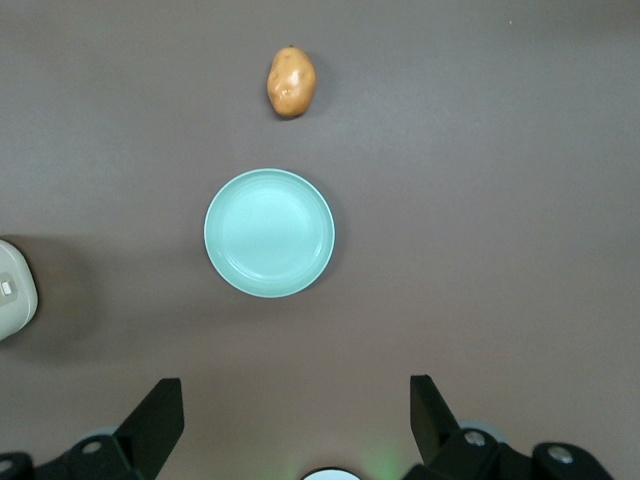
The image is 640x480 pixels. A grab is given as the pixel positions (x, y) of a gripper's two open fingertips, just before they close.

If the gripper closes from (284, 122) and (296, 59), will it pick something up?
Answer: No

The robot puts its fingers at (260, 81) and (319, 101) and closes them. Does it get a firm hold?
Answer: Yes

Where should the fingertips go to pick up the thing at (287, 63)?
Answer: [[262, 83], [323, 85]]

